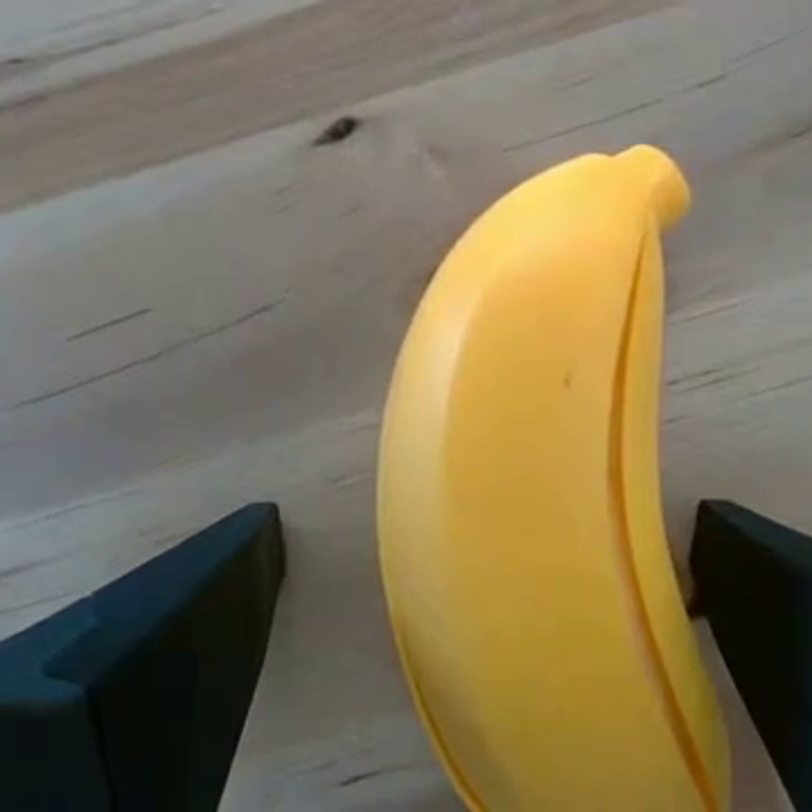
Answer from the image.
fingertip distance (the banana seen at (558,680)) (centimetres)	3
